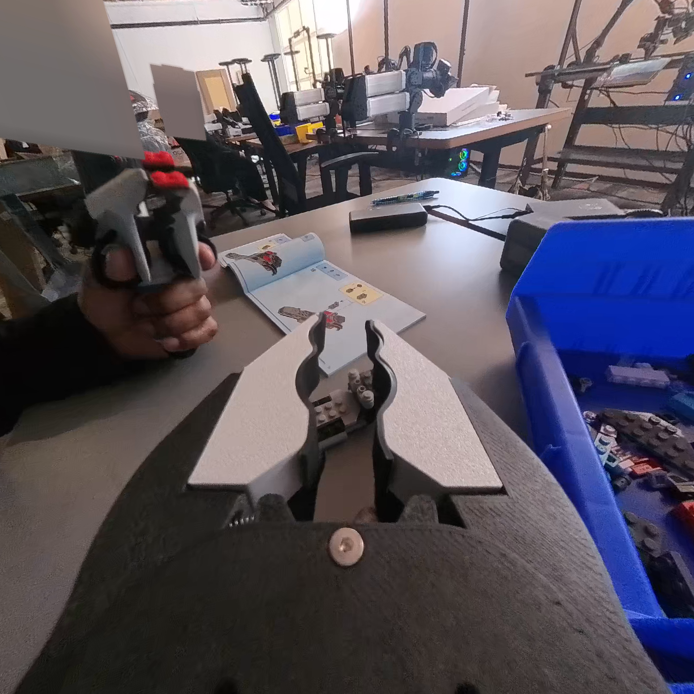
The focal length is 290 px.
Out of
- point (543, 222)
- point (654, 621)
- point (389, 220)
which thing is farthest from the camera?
point (389, 220)

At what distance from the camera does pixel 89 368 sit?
266mm

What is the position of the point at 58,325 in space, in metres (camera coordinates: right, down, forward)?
(-0.253, -0.019, 0.255)

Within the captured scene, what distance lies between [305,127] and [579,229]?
2488 mm

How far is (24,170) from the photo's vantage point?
49.39 inches

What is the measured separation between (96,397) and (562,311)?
411 mm

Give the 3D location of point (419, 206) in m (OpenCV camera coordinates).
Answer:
(0.124, -0.241, 0.500)

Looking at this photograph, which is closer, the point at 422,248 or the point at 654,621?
the point at 654,621

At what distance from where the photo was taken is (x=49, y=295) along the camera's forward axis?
1687mm

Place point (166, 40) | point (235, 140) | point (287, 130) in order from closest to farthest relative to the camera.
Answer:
point (287, 130) < point (235, 140) < point (166, 40)

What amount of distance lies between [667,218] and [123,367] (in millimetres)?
438

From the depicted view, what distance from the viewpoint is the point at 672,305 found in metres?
0.206

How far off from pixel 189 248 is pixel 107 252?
49mm

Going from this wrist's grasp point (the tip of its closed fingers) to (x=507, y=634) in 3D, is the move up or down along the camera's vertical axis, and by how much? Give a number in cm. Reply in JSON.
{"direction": "down", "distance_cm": 5.6}

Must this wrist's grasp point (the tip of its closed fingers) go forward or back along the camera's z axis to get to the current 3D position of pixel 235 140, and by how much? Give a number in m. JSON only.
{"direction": "forward", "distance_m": 3.168}

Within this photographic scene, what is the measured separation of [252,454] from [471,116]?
5.799 ft

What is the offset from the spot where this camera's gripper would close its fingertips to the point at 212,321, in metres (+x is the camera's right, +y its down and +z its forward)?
(-0.126, -0.009, 0.122)

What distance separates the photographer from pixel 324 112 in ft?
5.114

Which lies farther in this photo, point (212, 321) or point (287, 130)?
point (287, 130)

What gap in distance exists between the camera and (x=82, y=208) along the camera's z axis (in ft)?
0.626

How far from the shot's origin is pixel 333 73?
1.502m

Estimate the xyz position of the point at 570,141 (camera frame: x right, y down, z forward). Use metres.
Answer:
(2.151, -1.973, 2.796)

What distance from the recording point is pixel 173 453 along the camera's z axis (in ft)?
0.227

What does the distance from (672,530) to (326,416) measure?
19.2 centimetres

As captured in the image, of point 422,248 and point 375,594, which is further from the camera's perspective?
point 422,248

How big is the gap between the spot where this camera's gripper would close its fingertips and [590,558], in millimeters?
122

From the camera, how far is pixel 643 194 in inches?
103.83
